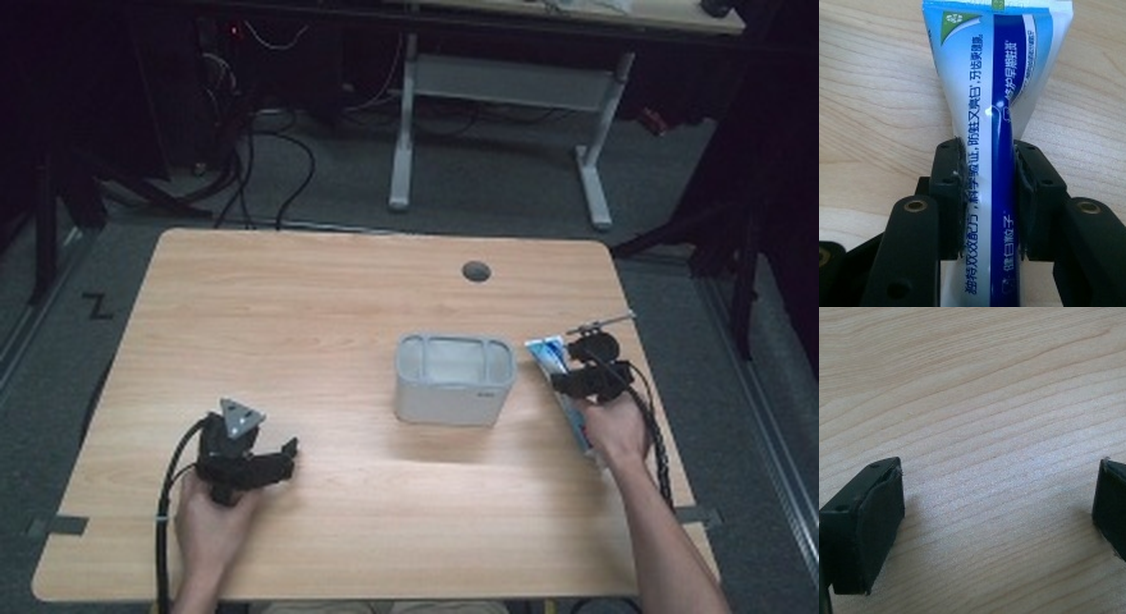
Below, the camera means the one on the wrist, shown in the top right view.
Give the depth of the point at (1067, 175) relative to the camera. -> 13.4 centimeters.
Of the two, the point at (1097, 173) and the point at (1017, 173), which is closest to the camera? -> The point at (1017, 173).
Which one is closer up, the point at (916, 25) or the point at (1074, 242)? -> The point at (1074, 242).
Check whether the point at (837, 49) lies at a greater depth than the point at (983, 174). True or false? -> True.
